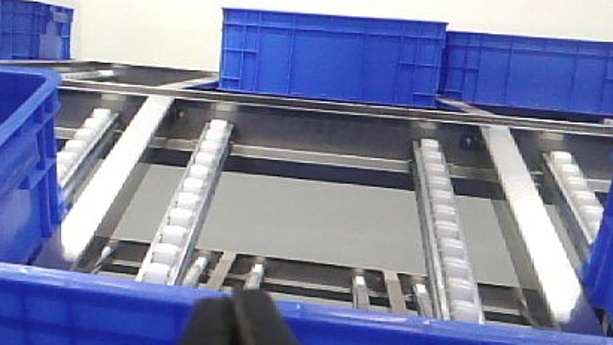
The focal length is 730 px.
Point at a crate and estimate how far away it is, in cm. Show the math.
Pixel: (285, 54)
Edge pixels: (223, 50), (439, 65)
Size in pixels = √((439 − 223)² + (65 − 50)²) = 217 px
Actual size ≈ 41.6 cm
Distance from the camera = focal length × actual size / size in pixels = 730 × 41.6 / 217 = 139.9 cm
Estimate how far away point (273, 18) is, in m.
1.430
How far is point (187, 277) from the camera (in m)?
0.750
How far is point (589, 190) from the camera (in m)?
0.935
